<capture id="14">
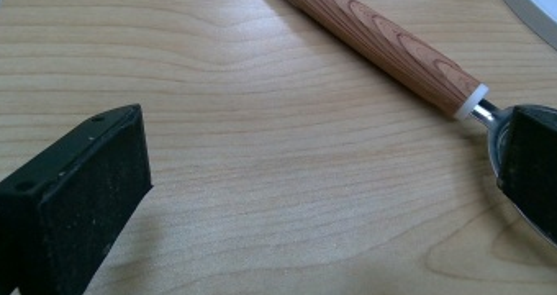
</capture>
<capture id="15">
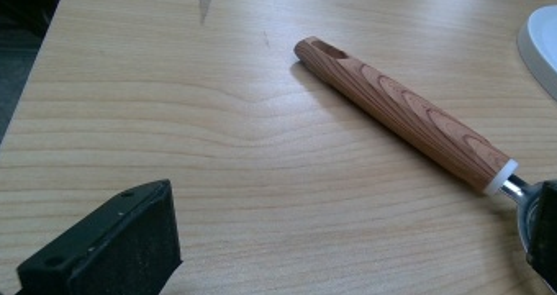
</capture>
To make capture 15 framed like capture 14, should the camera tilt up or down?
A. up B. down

B.

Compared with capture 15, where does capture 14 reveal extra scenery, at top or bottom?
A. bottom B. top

A.

